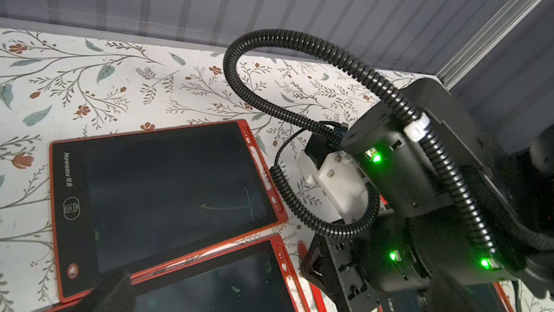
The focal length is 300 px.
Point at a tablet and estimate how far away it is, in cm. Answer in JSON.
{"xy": [156, 195], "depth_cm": 31.4}
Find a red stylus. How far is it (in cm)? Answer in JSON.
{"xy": [321, 309], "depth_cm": 30.9}
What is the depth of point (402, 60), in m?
0.742
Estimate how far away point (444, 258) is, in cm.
18.2
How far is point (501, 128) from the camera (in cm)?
73.1
